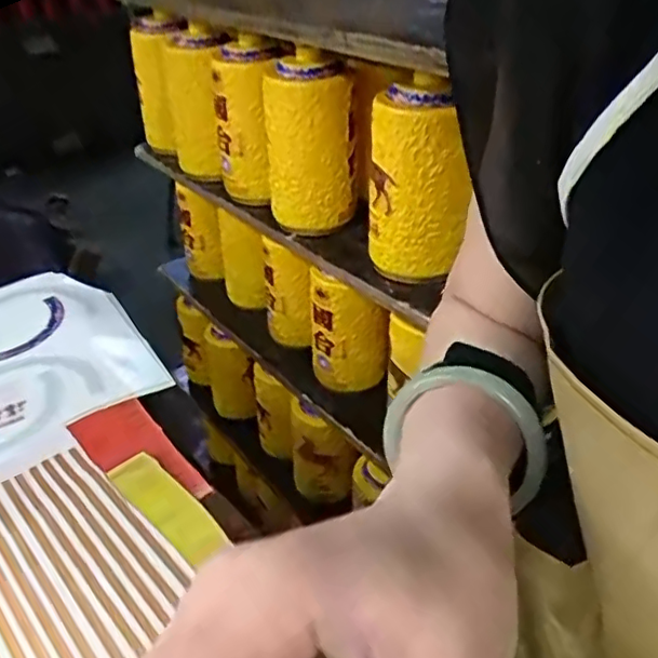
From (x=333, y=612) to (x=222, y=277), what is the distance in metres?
0.86

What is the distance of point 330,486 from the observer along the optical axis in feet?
2.83

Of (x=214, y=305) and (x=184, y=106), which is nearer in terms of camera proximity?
(x=184, y=106)

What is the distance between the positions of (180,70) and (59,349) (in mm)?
437

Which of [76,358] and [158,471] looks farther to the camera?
[76,358]

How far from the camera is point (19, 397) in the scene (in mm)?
465

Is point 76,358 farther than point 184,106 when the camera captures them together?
No

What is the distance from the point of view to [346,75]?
60.7 centimetres

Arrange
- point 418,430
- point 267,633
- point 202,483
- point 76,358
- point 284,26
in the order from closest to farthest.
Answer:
point 267,633, point 418,430, point 202,483, point 76,358, point 284,26

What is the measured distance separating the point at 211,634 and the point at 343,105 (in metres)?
0.55

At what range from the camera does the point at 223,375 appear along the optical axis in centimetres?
97.7

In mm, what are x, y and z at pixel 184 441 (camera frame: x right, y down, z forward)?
(-262, 204, 1173)

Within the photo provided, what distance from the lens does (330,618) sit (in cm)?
14.9

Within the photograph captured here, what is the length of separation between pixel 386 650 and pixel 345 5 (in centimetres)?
94.0

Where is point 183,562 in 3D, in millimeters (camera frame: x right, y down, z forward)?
(-81, 129, 358)

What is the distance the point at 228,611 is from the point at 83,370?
0.37 m

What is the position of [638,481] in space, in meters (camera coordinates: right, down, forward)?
(0.094, 0.046, 0.196)

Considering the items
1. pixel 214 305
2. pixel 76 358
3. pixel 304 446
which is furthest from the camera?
pixel 214 305

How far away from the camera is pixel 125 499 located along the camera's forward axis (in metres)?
0.38

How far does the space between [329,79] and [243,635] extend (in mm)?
544

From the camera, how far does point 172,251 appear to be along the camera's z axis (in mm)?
2217

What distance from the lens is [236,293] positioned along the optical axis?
91.4 centimetres

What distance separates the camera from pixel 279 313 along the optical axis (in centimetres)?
82.7
